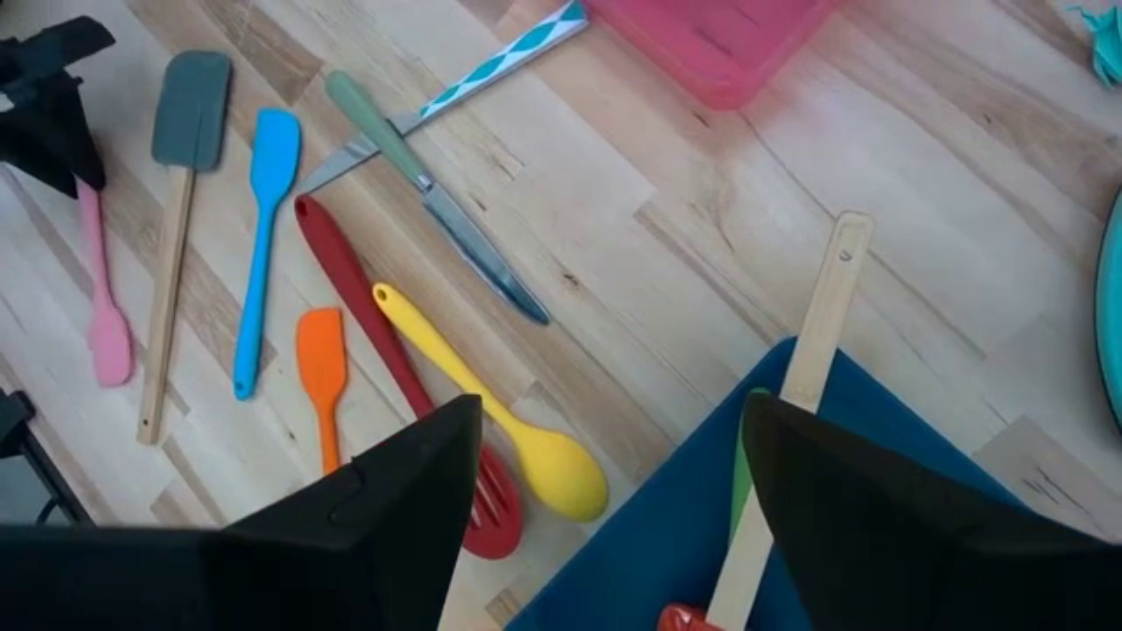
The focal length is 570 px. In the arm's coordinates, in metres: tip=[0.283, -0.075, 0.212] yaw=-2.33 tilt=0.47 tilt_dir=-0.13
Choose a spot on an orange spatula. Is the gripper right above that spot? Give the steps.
Orange spatula: at (321, 351)
Going straight down, the gripper lands at: (690, 357)
Gap right in the picture ≈ -0.248 m
Gap up in the picture ≈ -0.001 m
Picture right, in the arm's axes = (cos(yaw), sin(yaw)) = (cos(-2.33), sin(-2.33)) = (-0.688, -0.725)
Picture up, in the arm's axes = (-sin(yaw), cos(yaw)) = (0.725, -0.688)
Move = gap right · picture right + gap up · picture up = -0.248 · (-0.688, -0.725) + (-0.001) · (0.725, -0.688) = (0.170, 0.180) m
Goal = tip + move = (0.283, -0.075) + (0.170, 0.180) = (0.453, 0.105) m
Length of the move = √(0.170² + 0.180²) = 0.248 m
Lined up (within 0.02 m)? 0.248 ≥ 0.02, so no
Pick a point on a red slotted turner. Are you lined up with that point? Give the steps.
Red slotted turner: at (493, 535)
Going straight down, the gripper lands at: (690, 357)
Gap right in the picture ≈ -0.116 m
Gap up in the picture ≈ -0.112 m
Picture right, in the arm's axes = (cos(yaw), sin(yaw)) = (cos(-2.33), sin(-2.33)) = (-0.688, -0.725)
Picture up, in the arm's axes = (-sin(yaw), cos(yaw)) = (0.725, -0.688)
Move = gap right · picture right + gap up · picture up = -0.116 · (-0.688, -0.725) + (-0.112) · (0.725, -0.688) = (-0.001, 0.161) m
Goal = tip + move = (0.283, -0.075) + (-0.001, 0.161) = (0.282, 0.086) m
Length of the move = √((-0.001)² + 0.161²) = 0.161 m
Lined up (within 0.02 m)? 0.161 ≥ 0.02, so no
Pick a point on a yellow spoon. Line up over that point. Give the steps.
Yellow spoon: at (563, 472)
Going straight down, the gripper lands at: (690, 357)
Gap right in the picture ≈ -0.075 m
Gap up in the picture ≈ -0.071 m
Picture right, in the arm's axes = (cos(yaw), sin(yaw)) = (cos(-2.33), sin(-2.33)) = (-0.688, -0.725)
Picture up, in the arm's axes = (-sin(yaw), cos(yaw)) = (0.725, -0.688)
Move = gap right · picture right + gap up · picture up = -0.075 · (-0.688, -0.725) + (-0.071) · (0.725, -0.688) = (0.000, 0.103) m
Goal = tip + move = (0.283, -0.075) + (0.000, 0.103) = (0.283, 0.028) m
Length of the move = √(0.000² + 0.103²) = 0.103 m
Already lined up (within 0.02 m)? 0.103 ≥ 0.02, so no
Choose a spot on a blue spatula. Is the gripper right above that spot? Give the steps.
Blue spatula: at (277, 125)
Going straight down, the gripper lands at: (690, 357)
Gap right in the picture ≈ -0.284 m
Gap up in the picture ≈ 0.157 m
Picture right, in the arm's axes = (cos(yaw), sin(yaw)) = (cos(-2.33), sin(-2.33)) = (-0.688, -0.725)
Picture up, in the arm's axes = (-sin(yaw), cos(yaw)) = (0.725, -0.688)
Move = gap right · picture right + gap up · picture up = -0.284 · (-0.688, -0.725) + 0.157 · (0.725, -0.688) = (0.309, 0.098) m
Goal = tip + move = (0.283, -0.075) + (0.309, 0.098) = (0.592, 0.023) m
Length of the move = √(0.309² + 0.098²) = 0.324 m
Lined up (within 0.02 m)? 0.324 ≥ 0.02, so no
